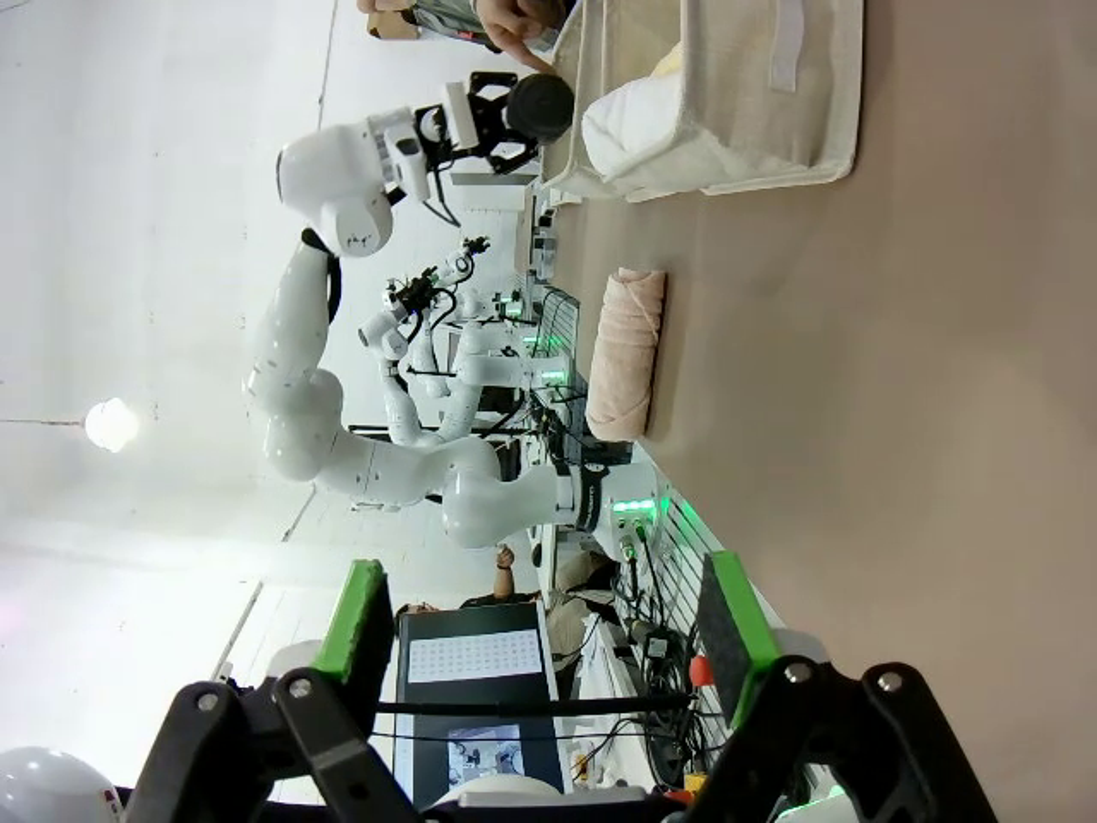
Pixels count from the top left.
How wide is the cream towel seen at <619, 395>, so I know how far to open the claw? Round it. 0.08 m.
Check the length of the cream towel seen at <619, 395>. Round it. 0.21 m.
Could you estimate how far the cream towel seen at <619, 395> is from the camera? Round it. 0.75 m.
